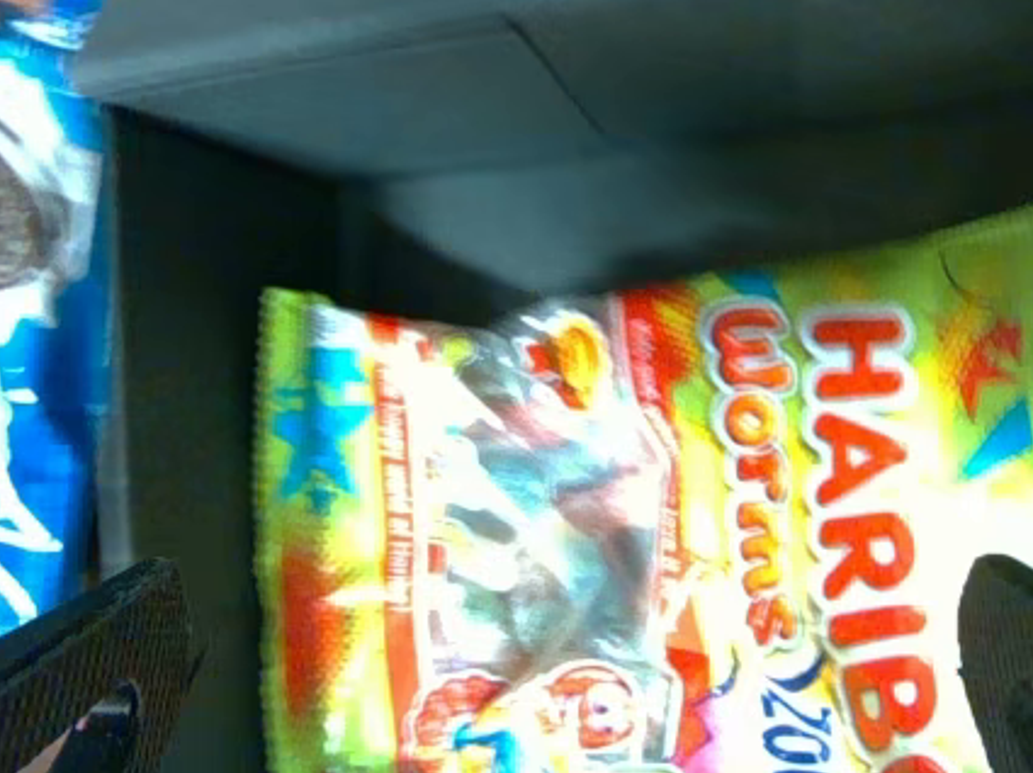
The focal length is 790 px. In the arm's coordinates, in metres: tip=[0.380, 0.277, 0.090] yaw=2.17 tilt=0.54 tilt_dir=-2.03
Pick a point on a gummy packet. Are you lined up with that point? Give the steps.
Gummy packet: pixel (630, 511)
Where the gripper would land: (657, 517)
Error right in the picture ~ -0.006 m
Error up in the picture ~ 0.000 m
Picture right, in the arm's axes = (cos(yaw), sin(yaw)) = (cos(2.17), sin(2.17)) = (-0.564, 0.826)
Picture up, in the arm's axes = (-sin(yaw), cos(yaw)) = (-0.826, -0.564)
Move = error right * picture right + error up * picture up = -0.006 * (-0.564, 0.826) + 0.000 * (-0.826, -0.564) = (0.003, -0.005) m
Goal = tip + move = (0.380, 0.277) + (0.003, -0.005) = (0.383, 0.272) m
Length of the move = sqrt(0.003**2 + (-0.005)**2) = 0.006 m
Lined up (within 0.02 m)? 0.006 < 0.02, so yes
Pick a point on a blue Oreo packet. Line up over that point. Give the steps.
Blue Oreo packet: pixel (20, 322)
Where the gripper would land: (657, 517)
Error right in the picture ~ -0.156 m
Error up in the picture ~ 0.040 m
Picture right, in the arm's axes = (cos(yaw), sin(yaw)) = (cos(2.17), sin(2.17)) = (-0.564, 0.826)
Picture up, in the arm's axes = (-sin(yaw), cos(yaw)) = (-0.826, -0.564)
Move = error right * picture right + error up * picture up = -0.156 * (-0.564, 0.826) + 0.040 * (-0.826, -0.564) = (0.055, -0.151) m
Goal = tip + move = (0.380, 0.277) + (0.055, -0.151) = (0.435, 0.126) m
Length of the move = sqrt(0.055**2 + (-0.151)**2) = 0.161 m
Lined up before moving (within 0.02 m)? 0.161 >= 0.02, so no
